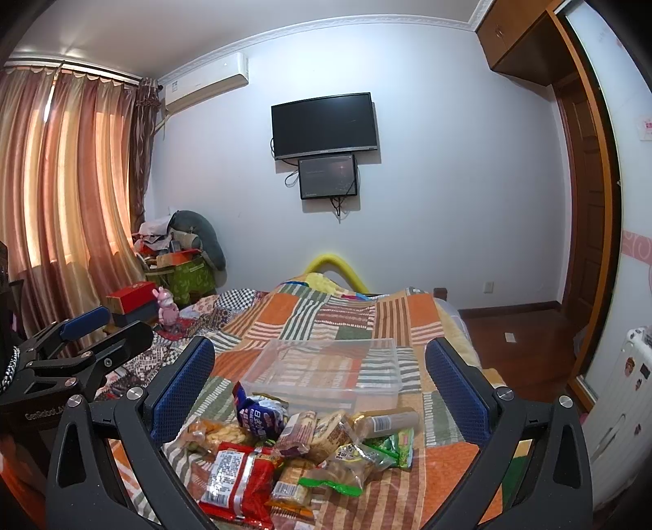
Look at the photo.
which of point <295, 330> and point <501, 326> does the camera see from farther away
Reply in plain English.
My answer is point <501, 326>.
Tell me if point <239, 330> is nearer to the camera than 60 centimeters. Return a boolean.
False
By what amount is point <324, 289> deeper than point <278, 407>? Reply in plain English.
It's 77.7 centimeters farther away.
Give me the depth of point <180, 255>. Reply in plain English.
Approximately 167.2 centimeters.
